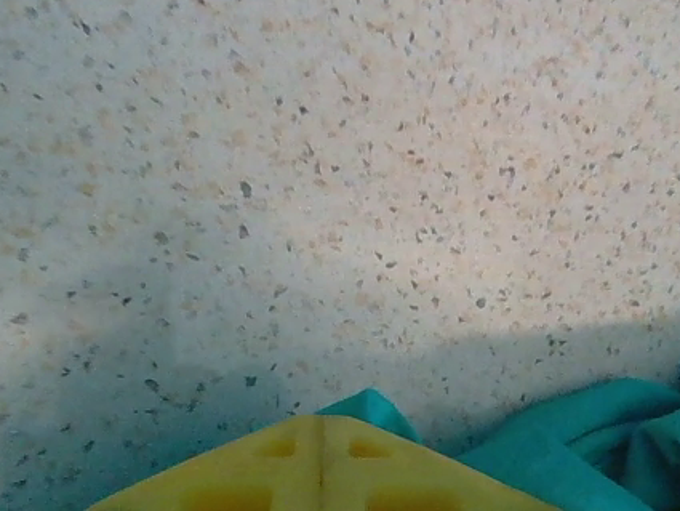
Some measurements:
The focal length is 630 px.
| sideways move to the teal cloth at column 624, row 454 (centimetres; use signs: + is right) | 9 |
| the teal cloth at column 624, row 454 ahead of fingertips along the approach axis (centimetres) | 6 |
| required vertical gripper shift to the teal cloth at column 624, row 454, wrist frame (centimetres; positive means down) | 7 |
